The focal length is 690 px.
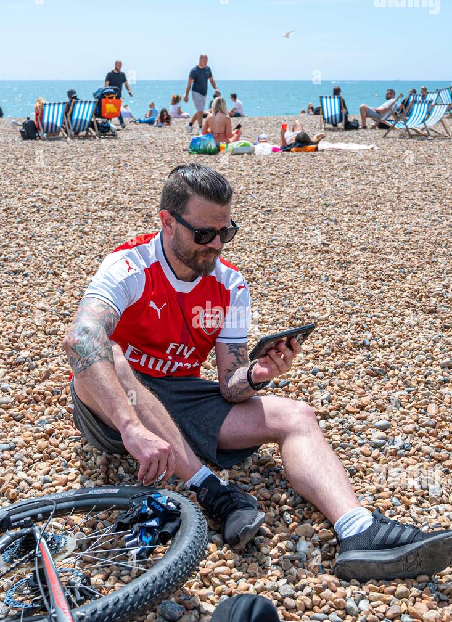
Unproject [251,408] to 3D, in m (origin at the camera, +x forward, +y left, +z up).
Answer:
(2.82, -0.10, -0.40)

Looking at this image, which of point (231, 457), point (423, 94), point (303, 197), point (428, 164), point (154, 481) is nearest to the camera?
point (154, 481)

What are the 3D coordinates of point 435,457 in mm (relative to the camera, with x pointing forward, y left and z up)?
(3134, -965, -673)

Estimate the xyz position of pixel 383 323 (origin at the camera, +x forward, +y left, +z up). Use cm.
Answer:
(472, -108, -9)

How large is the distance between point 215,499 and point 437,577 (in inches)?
32.9

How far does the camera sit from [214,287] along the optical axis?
2972 mm

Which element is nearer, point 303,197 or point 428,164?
point 303,197

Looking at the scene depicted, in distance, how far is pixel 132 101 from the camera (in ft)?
246

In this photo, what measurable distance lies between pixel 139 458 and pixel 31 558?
0.48m

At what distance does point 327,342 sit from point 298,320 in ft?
1.49

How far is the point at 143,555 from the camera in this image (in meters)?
2.30

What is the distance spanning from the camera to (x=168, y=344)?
9.51 ft

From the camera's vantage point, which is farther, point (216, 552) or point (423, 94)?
point (423, 94)

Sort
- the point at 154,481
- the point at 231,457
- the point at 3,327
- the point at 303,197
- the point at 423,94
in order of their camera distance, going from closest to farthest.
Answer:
the point at 154,481, the point at 231,457, the point at 3,327, the point at 303,197, the point at 423,94

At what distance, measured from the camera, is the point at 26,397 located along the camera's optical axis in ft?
11.8

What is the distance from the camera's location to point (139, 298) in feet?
9.29

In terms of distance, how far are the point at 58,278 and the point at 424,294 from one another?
9.30 feet

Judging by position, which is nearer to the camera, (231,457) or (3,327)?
(231,457)

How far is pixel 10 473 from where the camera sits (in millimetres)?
2944

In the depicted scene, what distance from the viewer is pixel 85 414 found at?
2840 millimetres

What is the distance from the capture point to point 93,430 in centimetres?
286

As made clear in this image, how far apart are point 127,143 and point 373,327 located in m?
10.3

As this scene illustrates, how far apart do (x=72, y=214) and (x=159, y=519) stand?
17.7 ft
